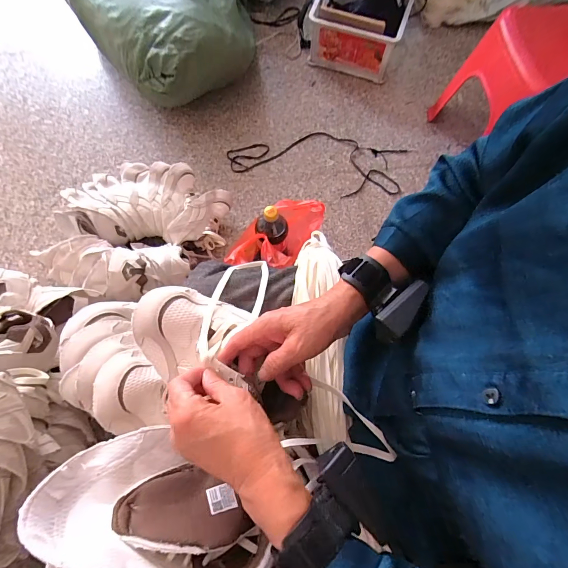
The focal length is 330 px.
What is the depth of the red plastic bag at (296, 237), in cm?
82.2
